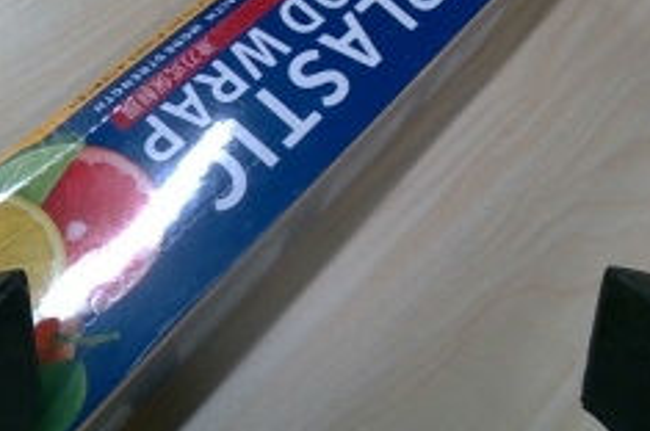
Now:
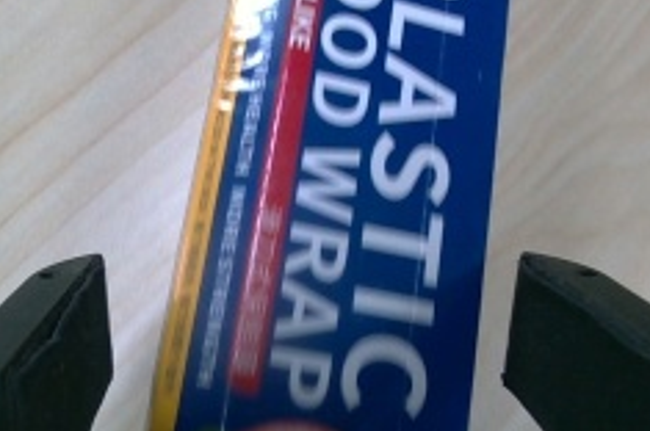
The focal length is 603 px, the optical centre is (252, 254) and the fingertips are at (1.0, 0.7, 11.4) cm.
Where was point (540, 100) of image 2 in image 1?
[523, 179]
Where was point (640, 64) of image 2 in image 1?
[605, 155]
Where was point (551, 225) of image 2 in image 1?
[538, 281]
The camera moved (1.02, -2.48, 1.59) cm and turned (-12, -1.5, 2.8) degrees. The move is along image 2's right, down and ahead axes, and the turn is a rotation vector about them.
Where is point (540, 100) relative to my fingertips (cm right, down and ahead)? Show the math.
Match in image 1: (523, 179)
Lens distortion: small
Corrected for the turn = (523, 179) rotated by (12, 1.5, -2.8) degrees = (550, 29)
Parallax in y = 29 - 100 = -71 px
Pixels from centre = 29 - 254 = -225 px
Depth = (focal length * move down - pixels from centre * move ahead) / parallax = (603 * (-2.48) - (-225) * 1.59) / (-71) = (-1495.44 - (-357.75)) / (-71) = -1137.69 / (-71) = 16.0 cm
Right of the camera = (x - centre x) * depth / focal length = (540 - 252) * 16.0 / 603 = 7.6 cm
Down from the camera = (y - centre y) * depth / focal length = (100 - 254) * 16.0 / 603 = -4.1 cm
Offset = (right, down, depth) - fingertips = (7.6, -4.1, 16.0) - (1.0, 0.7, 11.4) = (6.6, -4.8, 4.6) cm
Would closing now pinch that exact spot? no
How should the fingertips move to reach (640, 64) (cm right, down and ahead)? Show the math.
Match in image 1: (605, 155)
Lens distortion: small
Corrected for the turn = (605, 155) rotated by (12, 1.5, -2.8) degrees = (641, -4)
Parallax in y = -4 - 64 = -68 px
Pixels from centre = -4 - 254 = -258 px
Depth = (focal length * move down - pixels from centre * move ahead) / parallax = (603 * (-2.48) - (-258) * 1.59) / (-68) = (-1495.44 - (-410.22)) / (-68) = -1085.22 / (-68) = 16.0 cm
Right of the camera = (x - centre x) * depth / focal length = (640 - 252) * 16.0 / 603 = 10.3 cm
Down from the camera = (y - centre y) * depth / focal length = (64 - 254) * 16.0 / 603 = -5.0 cm
Offset = (right, down, depth) - fingertips = (10.3, -5.0, 16.0) - (1.0, 0.7, 11.4) = (9.3, -5.7, 4.6) cm
Would closing now pinch that exact spot? no
